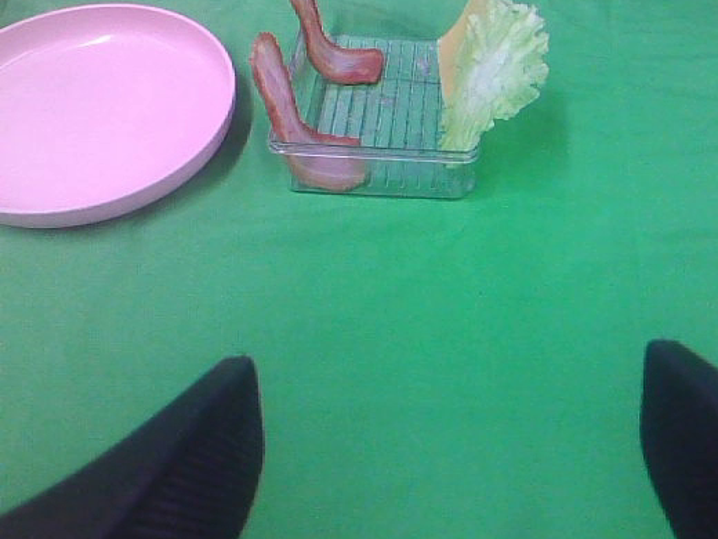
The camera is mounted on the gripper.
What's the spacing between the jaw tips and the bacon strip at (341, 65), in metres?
0.445 m.
